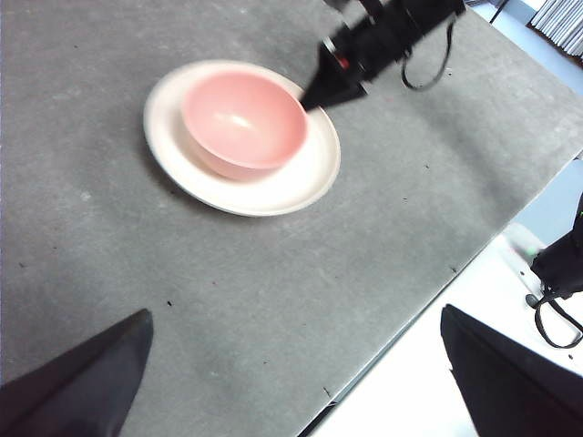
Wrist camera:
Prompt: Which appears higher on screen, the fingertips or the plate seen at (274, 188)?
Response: the plate seen at (274, 188)

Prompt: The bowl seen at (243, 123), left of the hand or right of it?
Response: left

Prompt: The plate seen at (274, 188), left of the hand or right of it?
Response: left

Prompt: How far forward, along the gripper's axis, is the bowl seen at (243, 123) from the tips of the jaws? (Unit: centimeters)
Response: 38.9 centimeters

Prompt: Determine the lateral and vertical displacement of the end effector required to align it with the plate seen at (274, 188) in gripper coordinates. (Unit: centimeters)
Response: 2.8 centimeters left, 5.8 centimeters down

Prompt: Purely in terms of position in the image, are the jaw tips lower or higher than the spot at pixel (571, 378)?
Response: higher

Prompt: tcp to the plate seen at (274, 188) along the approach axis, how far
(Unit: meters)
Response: 0.338 meters

